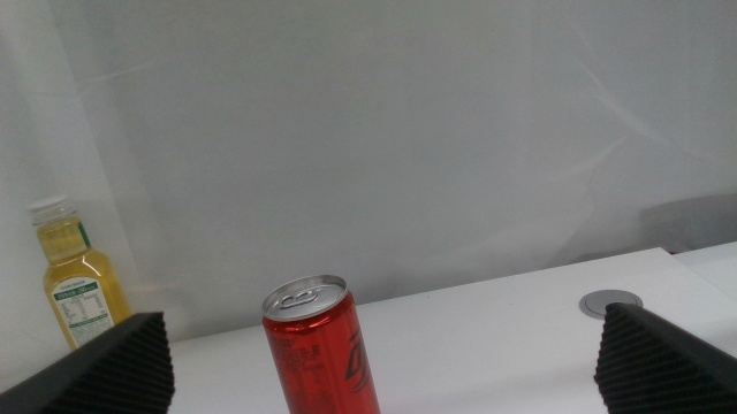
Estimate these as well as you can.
**Question:** How far does the hand have to reach forward to get level with the red can? (Unit: mm) Number only.
**Answer:** 154

**Question:** Could you work out how far sideways the hand must move to line up with the red can? (Unit: mm)
**Answer:** left: 38

